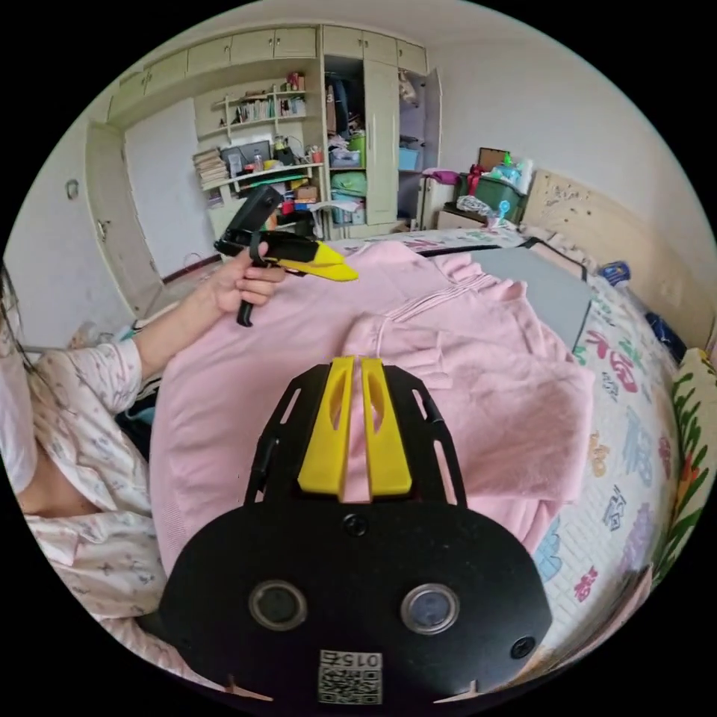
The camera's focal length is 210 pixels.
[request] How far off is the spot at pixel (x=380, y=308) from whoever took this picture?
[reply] ~40 cm
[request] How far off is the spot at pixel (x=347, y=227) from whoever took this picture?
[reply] ~243 cm
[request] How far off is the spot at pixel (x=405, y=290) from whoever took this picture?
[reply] ~45 cm
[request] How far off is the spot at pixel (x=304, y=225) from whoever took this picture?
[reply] ~226 cm
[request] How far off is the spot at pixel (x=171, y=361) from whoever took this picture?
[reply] ~33 cm
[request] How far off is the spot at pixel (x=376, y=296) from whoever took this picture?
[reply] ~43 cm
